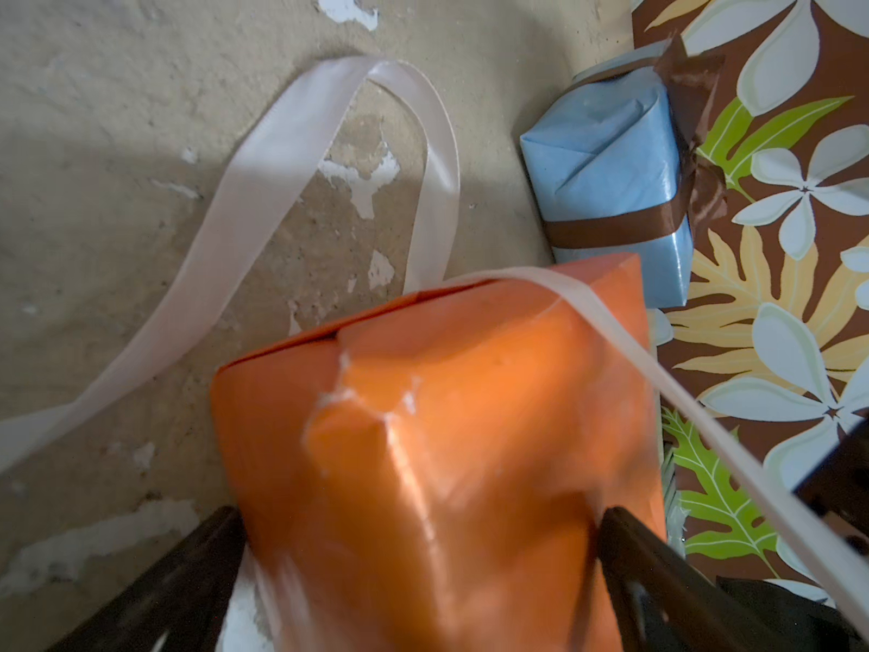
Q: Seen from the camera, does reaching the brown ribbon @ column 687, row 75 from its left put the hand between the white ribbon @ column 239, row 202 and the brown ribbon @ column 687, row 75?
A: Yes
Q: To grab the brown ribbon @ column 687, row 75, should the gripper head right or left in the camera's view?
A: Right
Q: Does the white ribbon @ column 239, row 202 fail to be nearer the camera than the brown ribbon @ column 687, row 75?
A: No
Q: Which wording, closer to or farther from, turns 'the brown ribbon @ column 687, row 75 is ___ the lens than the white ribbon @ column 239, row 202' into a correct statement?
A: Farther from
